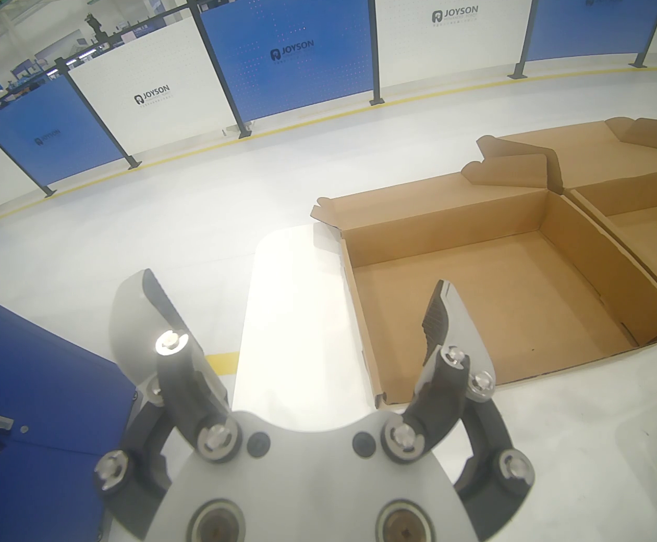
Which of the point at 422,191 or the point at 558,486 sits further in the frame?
the point at 422,191

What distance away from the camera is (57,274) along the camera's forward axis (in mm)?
1565

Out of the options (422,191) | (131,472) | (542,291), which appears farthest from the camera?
(422,191)

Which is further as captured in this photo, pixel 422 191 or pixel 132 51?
pixel 132 51

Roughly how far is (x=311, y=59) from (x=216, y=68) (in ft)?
2.777

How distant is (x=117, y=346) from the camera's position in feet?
0.239

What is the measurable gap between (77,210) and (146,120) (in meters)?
1.170

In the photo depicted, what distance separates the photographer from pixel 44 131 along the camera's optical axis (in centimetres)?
228.7

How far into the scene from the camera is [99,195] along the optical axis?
2.291m

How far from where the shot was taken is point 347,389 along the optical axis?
0.962ft

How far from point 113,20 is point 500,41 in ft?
11.739

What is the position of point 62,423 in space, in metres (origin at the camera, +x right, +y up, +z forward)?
(-0.685, -0.394, 0.552)

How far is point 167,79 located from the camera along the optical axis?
6.859 ft

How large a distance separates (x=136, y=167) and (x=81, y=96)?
2.306ft

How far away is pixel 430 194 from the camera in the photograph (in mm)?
438

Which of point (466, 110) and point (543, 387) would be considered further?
point (466, 110)

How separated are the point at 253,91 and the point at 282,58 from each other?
0.382 m

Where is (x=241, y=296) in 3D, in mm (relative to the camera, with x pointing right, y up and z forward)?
(-479, -139, 1231)

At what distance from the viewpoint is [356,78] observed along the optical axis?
2.169 m

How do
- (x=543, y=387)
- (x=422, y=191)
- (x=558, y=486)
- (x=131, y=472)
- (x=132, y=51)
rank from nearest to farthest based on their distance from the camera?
1. (x=131, y=472)
2. (x=558, y=486)
3. (x=543, y=387)
4. (x=422, y=191)
5. (x=132, y=51)

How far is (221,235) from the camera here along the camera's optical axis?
1.554 metres

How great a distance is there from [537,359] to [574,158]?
34.4 centimetres

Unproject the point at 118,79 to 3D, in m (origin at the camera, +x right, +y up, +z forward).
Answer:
(-2.003, 1.813, 2.066)
